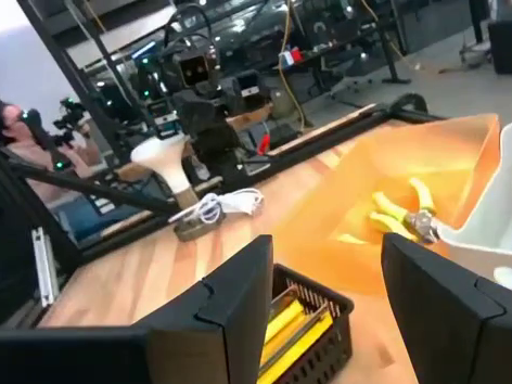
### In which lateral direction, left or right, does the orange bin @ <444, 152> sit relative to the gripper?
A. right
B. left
A

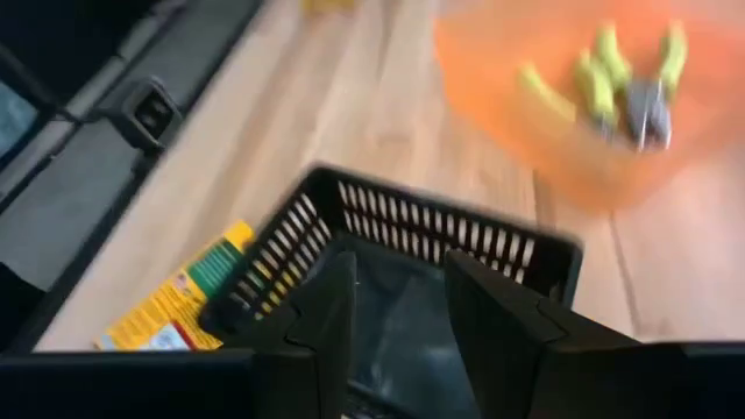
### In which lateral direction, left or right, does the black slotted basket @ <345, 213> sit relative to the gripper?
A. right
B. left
B

